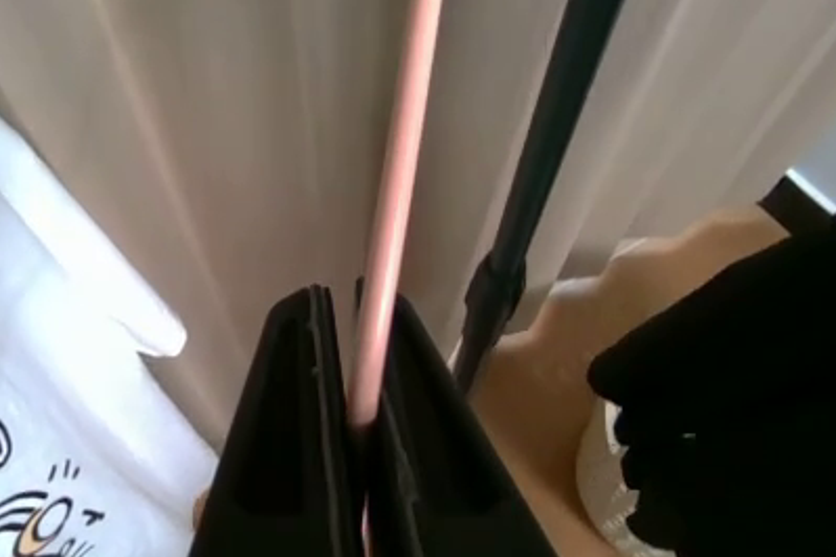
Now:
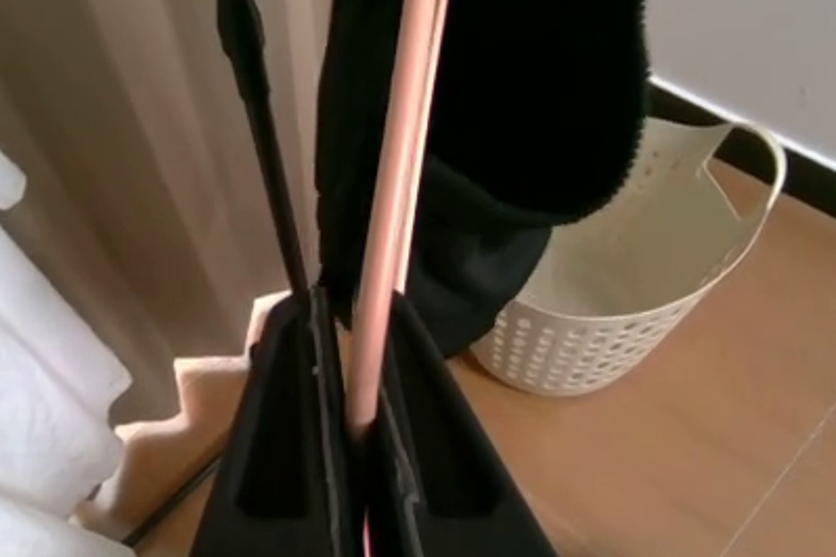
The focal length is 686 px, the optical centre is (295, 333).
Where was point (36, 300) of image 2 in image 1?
[160, 428]
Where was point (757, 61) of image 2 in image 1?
out of view
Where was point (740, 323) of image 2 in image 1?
out of view
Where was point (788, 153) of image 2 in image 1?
out of view
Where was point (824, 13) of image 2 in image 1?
out of view
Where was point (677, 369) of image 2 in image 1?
out of view
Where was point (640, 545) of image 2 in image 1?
out of view
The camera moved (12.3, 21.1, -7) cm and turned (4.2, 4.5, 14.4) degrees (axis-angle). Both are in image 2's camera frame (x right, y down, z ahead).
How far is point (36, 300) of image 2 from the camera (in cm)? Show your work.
Match in image 1: (160, 428)
Lens distortion: small
With the camera's turn undone = (160, 428) rotated by (-4.2, -4.5, -14.4) degrees = (137, 520)
Shift in y = 520 − 300 = 220 px
Pixels from centre = 520 − 333 = 187 px
Depth = (focal length × move down − pixels from centre × move ahead) / shift = (686 × 21.1 − 187 × (-7)) / 220 = (14474.6 − (-1309)) / 220 = 15783.6 / 220 = 71.7 cm
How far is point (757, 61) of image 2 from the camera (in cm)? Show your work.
Match in image 1: out of view, so can't triangulate
Estimated depth ≈ 117.2 cm
